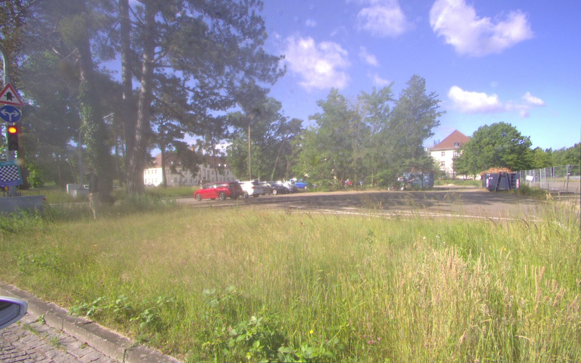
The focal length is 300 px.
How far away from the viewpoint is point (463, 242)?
418cm

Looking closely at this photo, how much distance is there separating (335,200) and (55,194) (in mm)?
26017

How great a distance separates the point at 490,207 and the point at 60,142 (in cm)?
4369

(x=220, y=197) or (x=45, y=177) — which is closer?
(x=220, y=197)

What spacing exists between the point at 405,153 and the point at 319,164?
890 centimetres

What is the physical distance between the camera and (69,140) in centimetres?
3958

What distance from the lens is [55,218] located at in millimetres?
9594

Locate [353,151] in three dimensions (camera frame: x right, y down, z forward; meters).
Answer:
(6.75, -3.72, 31.98)

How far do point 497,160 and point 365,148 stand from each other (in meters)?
52.4

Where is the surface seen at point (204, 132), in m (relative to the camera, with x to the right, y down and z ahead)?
(-5.94, -3.60, 20.48)

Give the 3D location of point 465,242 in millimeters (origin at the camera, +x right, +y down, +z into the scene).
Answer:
(2427, 738, 4123)

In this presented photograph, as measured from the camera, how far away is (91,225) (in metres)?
8.43

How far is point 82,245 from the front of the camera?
5.40 m

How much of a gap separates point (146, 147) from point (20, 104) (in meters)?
4.49

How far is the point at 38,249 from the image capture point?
540cm

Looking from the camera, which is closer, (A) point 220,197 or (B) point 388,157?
(A) point 220,197

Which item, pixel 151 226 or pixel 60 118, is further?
pixel 60 118

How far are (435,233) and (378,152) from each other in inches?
898

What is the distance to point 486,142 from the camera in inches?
2559

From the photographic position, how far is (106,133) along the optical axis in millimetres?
13575

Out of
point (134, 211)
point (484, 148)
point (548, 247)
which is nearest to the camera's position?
point (548, 247)

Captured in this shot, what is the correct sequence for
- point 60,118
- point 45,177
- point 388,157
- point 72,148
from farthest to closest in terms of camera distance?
point 72,148 > point 45,177 > point 60,118 > point 388,157

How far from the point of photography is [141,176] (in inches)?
537
